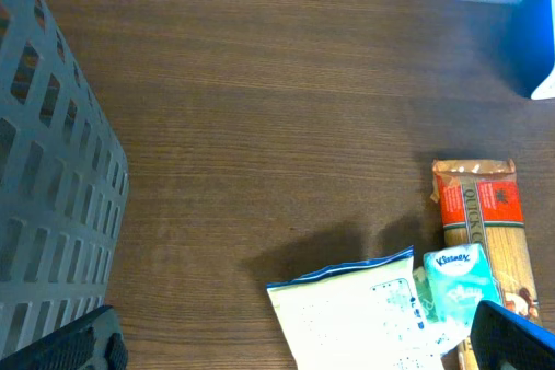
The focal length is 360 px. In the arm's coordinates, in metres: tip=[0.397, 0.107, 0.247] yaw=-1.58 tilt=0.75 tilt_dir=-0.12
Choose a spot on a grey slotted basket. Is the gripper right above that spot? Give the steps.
Grey slotted basket: pixel (38, 186)
Spot straight below the gripper: (272, 308)
Offset right in the picture ~ -0.131 m
Offset up in the picture ~ 0.064 m
Picture right, in the arm's axes = (cos(yaw), sin(yaw)) = (cos(-1.58), sin(-1.58)) = (-0.009, -1.000)
Picture up, in the arm's axes = (-sin(yaw), cos(yaw)) = (1.000, -0.009)
Move = offset right * picture right + offset up * picture up = -0.131 * (-0.009, -1.000) + 0.064 * (1.000, -0.009) = (0.065, 0.130) m
Target = tip + move = (0.397, 0.107) + (0.065, 0.130) = (0.462, 0.237) m
Distance to move = sqrt(0.065**2 + 0.130**2) = 0.145 m
Lined up (within 0.02 m)? 0.145 >= 0.02, so no
